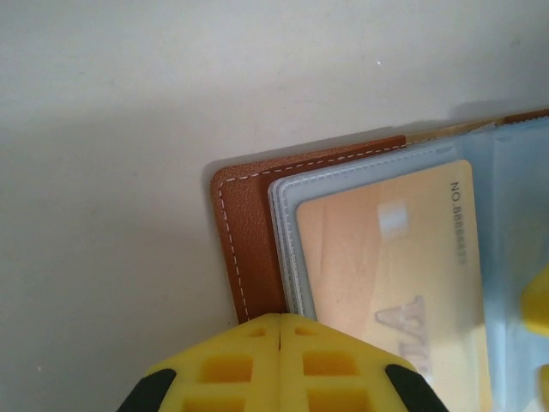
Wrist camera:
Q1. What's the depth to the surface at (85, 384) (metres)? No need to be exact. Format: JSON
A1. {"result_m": 0.08}

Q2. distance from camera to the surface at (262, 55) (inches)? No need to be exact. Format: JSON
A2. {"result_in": 3}

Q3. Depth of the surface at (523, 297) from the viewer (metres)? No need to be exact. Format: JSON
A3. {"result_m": 0.11}

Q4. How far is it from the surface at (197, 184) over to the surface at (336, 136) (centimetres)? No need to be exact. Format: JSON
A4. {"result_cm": 4}

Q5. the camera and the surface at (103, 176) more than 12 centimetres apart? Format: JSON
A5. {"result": false}

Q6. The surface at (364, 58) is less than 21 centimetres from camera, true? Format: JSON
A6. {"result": true}

